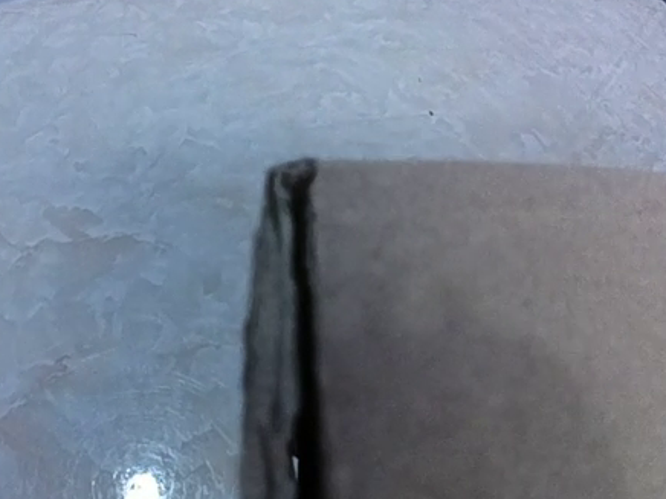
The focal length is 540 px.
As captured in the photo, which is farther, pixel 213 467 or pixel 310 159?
pixel 310 159

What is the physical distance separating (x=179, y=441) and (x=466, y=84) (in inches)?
10.69

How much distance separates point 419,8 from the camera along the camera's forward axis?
369 millimetres

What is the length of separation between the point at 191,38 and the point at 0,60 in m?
0.12

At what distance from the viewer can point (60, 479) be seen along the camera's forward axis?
169mm

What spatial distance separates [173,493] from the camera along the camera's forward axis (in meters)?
0.18

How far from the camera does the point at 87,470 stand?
0.17 metres

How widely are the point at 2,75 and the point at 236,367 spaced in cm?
22.0

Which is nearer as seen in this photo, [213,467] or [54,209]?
[213,467]

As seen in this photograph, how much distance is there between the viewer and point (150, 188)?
9.53 inches

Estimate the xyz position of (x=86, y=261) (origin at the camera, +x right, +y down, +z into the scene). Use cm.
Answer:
(-10.6, 0.4, 21.6)

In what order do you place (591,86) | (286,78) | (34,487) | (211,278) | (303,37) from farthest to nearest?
(591,86), (303,37), (286,78), (211,278), (34,487)

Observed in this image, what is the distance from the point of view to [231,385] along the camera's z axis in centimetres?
20.3

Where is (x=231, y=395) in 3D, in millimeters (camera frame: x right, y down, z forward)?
(-39, 57, 201)

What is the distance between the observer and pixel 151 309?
0.21 meters

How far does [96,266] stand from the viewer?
0.711ft

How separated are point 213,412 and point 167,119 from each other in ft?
0.50

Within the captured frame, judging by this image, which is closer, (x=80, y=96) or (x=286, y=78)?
(x=80, y=96)

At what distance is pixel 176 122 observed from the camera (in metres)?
0.27

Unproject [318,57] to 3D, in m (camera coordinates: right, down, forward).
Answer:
(-0.008, -0.117, 0.314)

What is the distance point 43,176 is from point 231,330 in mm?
122

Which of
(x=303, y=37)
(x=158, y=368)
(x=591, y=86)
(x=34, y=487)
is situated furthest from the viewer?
(x=591, y=86)

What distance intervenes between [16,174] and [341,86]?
184mm
